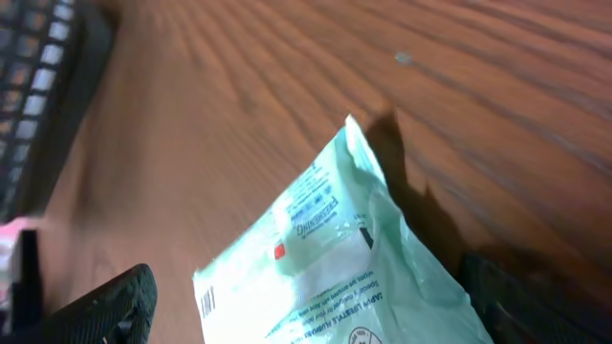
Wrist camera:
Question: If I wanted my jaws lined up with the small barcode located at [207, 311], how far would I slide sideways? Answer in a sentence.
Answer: To be in line with the small barcode located at [207, 311], the fingertips should slide 4.9 centimeters left.

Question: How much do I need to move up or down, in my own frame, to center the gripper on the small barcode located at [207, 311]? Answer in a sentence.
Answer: From the hand camera's perspective, the small barcode located at [207, 311] is offset from the gripper centerline by 6.0 centimeters down.

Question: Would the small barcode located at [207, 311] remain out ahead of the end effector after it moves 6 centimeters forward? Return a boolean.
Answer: False

